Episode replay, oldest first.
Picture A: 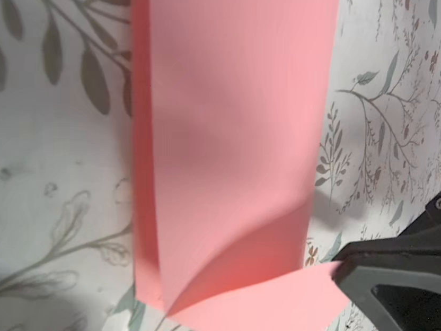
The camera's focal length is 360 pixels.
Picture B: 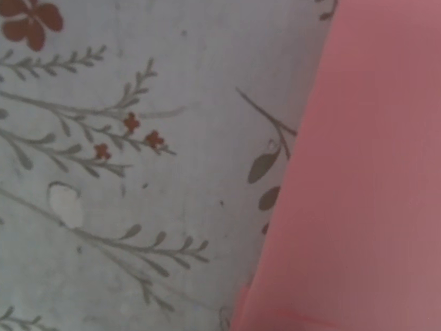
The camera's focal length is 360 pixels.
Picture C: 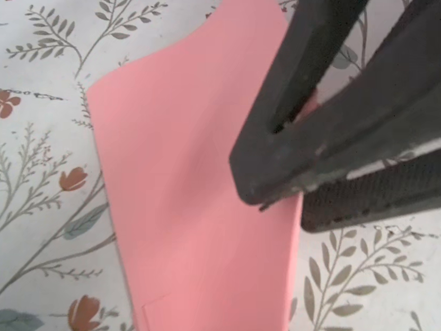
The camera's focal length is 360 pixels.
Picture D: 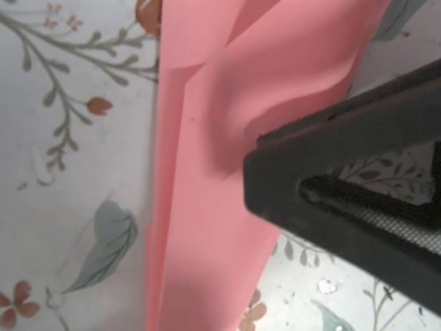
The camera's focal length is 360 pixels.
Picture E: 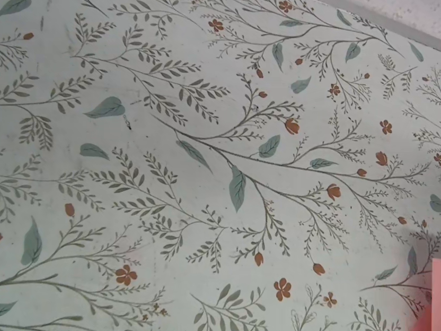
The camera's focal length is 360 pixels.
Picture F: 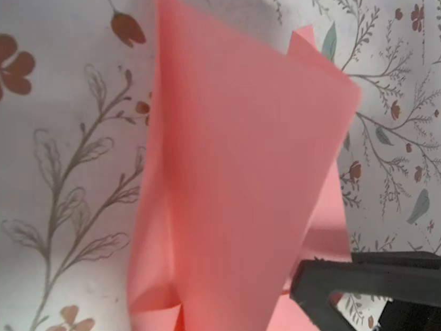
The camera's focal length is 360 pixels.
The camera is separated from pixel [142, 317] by 138 millimetres.
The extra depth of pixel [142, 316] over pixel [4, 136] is 26 millimetres.
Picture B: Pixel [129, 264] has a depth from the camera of 96 millimetres.
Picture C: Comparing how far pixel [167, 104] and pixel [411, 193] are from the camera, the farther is pixel [167, 104].
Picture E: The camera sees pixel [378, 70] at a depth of 412 millimetres.
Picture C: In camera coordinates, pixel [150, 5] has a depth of 207 millimetres.
